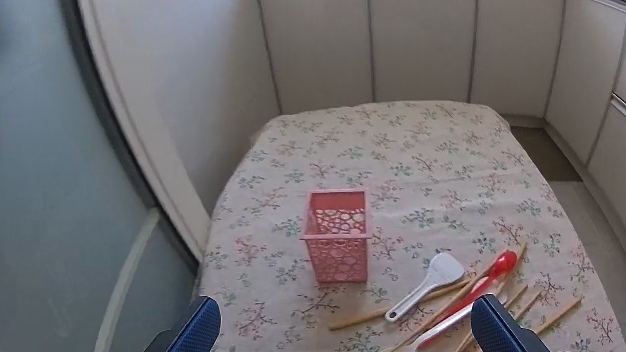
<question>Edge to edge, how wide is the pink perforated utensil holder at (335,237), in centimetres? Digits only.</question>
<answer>7.3</answer>
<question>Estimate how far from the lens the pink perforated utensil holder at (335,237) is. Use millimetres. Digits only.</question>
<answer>324</answer>
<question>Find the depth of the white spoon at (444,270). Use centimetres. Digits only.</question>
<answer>38.8</answer>
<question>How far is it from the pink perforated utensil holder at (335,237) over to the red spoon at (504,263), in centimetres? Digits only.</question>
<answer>23.8</answer>
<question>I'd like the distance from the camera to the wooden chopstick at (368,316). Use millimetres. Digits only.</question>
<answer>357</answer>
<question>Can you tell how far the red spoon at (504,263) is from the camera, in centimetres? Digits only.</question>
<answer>37.1</answer>
